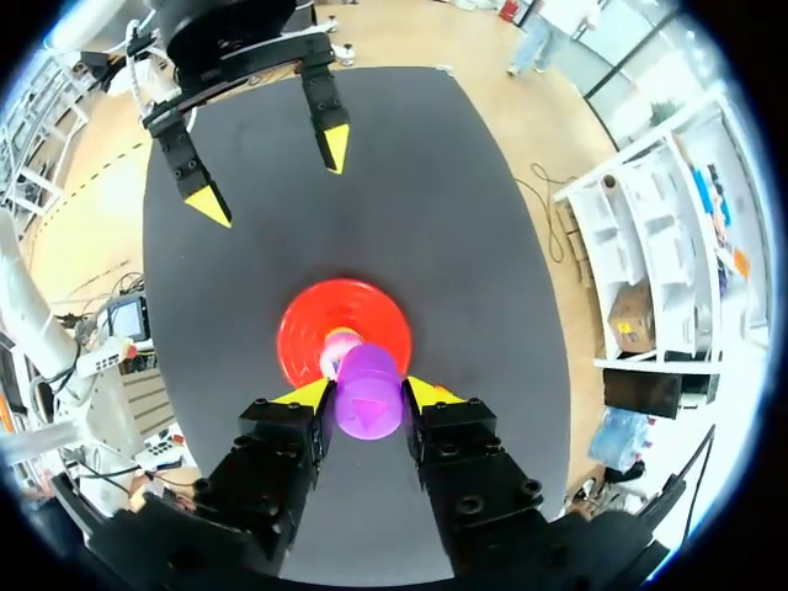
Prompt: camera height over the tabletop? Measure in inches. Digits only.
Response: 13.6

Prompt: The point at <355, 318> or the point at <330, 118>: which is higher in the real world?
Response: point at <330, 118>

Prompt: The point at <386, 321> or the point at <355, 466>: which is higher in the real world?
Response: point at <386, 321>

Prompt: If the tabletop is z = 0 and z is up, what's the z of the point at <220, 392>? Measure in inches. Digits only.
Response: 0.0

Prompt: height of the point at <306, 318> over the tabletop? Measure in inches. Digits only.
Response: 0.9

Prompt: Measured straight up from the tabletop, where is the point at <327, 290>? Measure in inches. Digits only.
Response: 0.8

